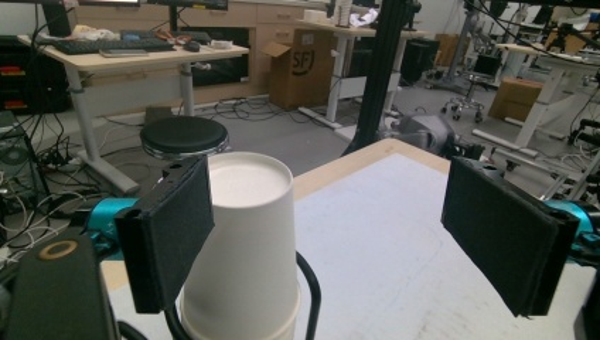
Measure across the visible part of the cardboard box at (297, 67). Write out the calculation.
True span: about 61.8 cm
Edges: (297, 30), (297, 106)
Span in pixels = 106 - 30 = 76 px
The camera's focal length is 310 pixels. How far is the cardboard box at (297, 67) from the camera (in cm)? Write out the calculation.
Distance from the camera = focal length * true span / span in pixels = 310 * 61.8 / 76 = 252.1 cm
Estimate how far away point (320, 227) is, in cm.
44.1
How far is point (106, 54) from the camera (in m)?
1.15
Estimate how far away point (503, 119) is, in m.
3.05
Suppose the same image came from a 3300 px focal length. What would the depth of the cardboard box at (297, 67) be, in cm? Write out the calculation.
Distance from the camera = focal length * true span / span in pixels = 3300 * 61.8 / 76 = 2683.4 cm
